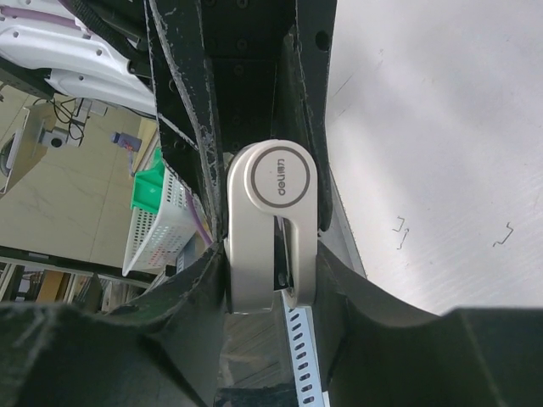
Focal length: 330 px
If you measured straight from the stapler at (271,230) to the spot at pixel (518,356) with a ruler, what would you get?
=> 3.5 in.
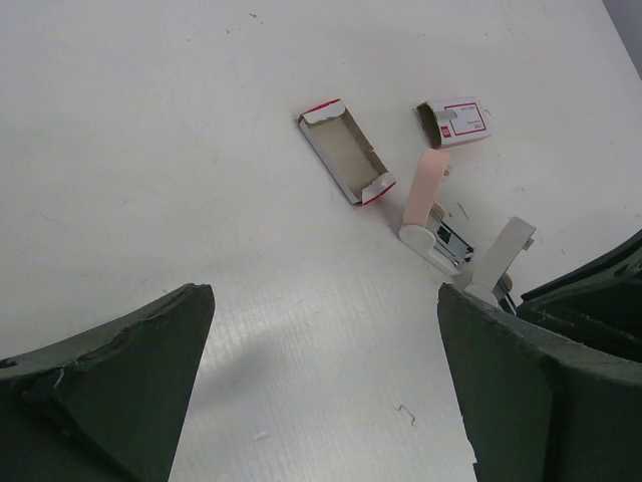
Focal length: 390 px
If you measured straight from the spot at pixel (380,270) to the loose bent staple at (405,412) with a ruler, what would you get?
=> 3.6 in.
